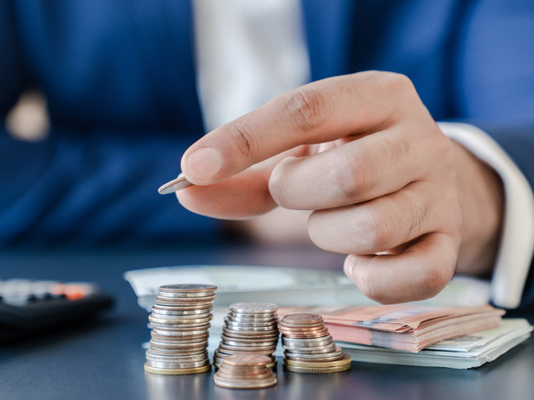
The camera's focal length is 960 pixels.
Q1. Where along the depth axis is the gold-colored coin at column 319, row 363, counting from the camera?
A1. The camera is separated from the gold-colored coin at column 319, row 363 by 14.3 in.

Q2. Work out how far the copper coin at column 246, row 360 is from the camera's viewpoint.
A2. The z-distance from the camera to the copper coin at column 246, row 360 is 13.9 in.

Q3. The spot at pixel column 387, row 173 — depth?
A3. The distance from the camera to the spot at pixel column 387, row 173 comes out to 16.0 in.

